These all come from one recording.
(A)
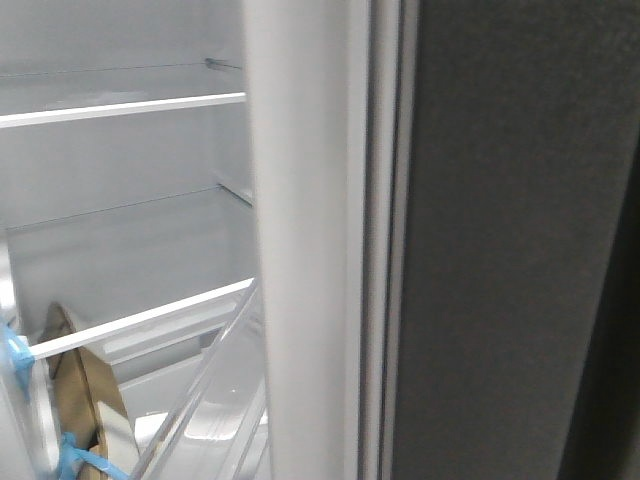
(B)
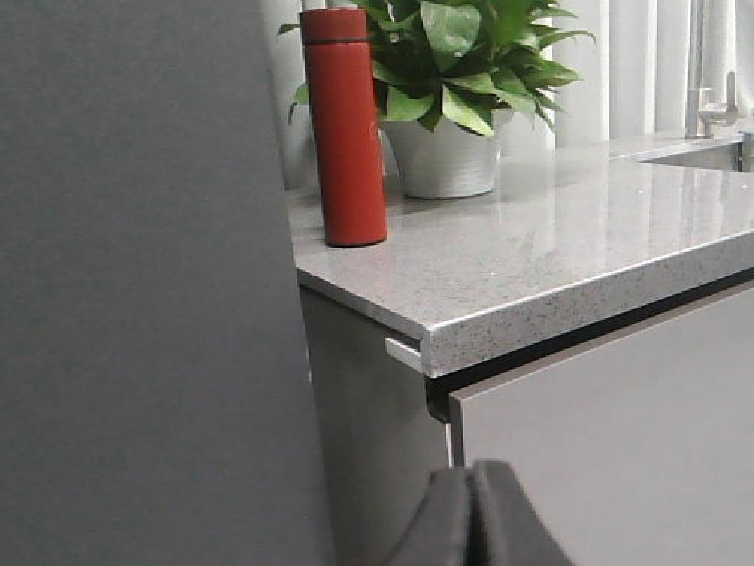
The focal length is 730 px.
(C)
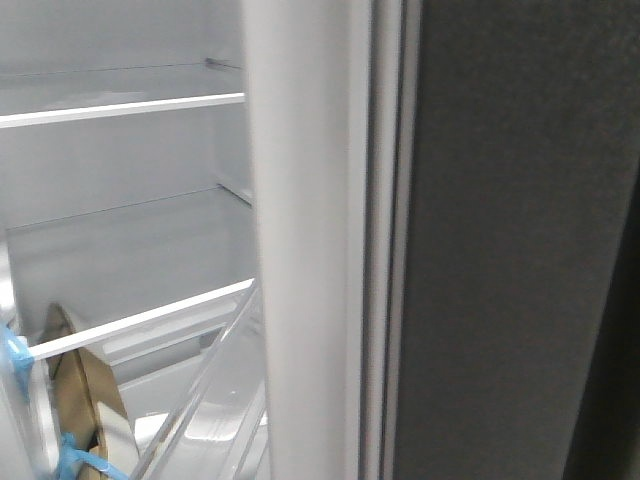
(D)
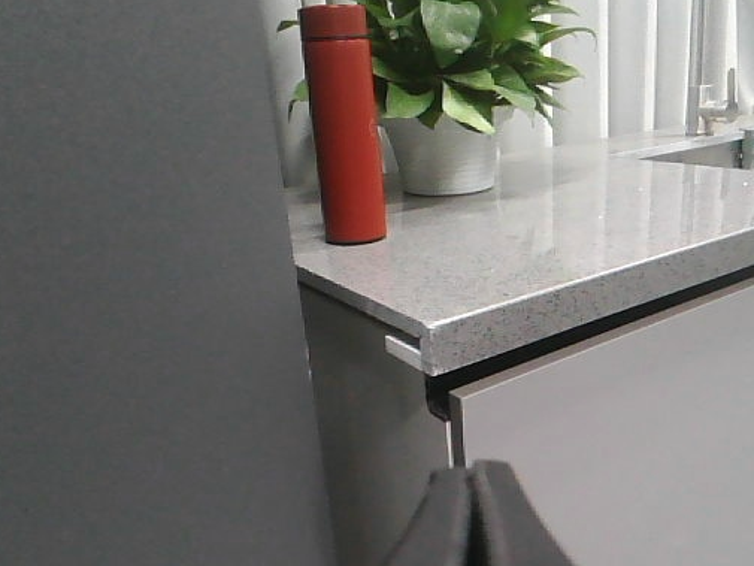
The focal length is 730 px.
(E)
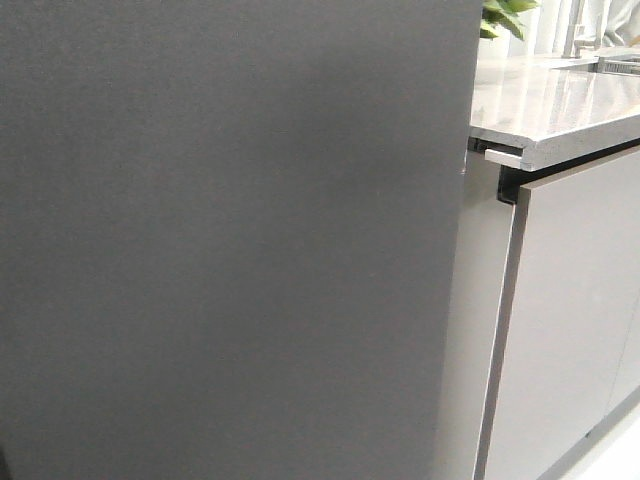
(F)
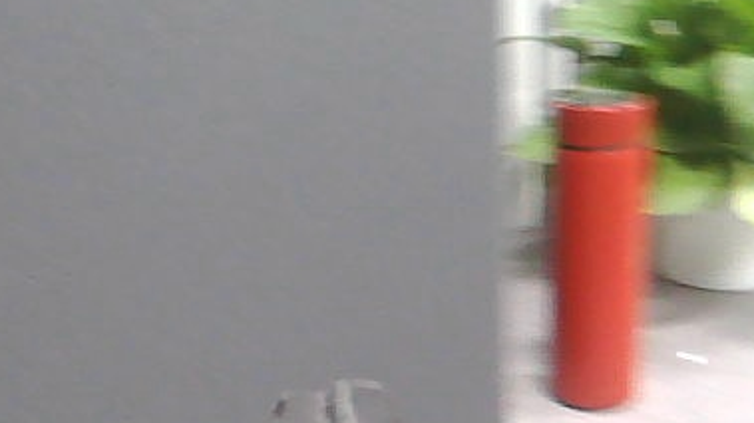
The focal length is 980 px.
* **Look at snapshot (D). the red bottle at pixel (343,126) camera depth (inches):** 30.5
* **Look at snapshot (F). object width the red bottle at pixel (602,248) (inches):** 2.9
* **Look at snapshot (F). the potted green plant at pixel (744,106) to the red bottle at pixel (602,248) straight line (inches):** 7.9
